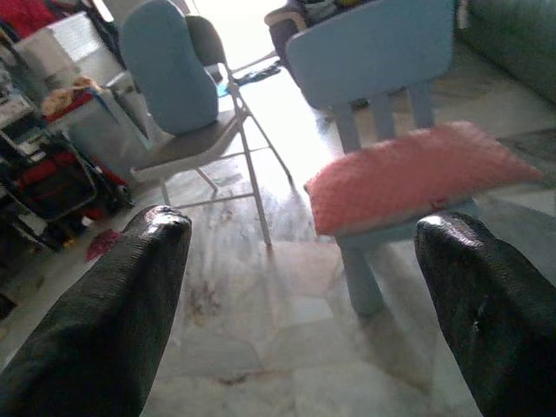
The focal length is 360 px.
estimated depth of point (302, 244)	120cm.
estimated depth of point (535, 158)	107cm.
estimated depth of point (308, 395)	83cm.
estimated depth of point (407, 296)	91cm.
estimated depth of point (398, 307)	90cm.
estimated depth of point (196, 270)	132cm.
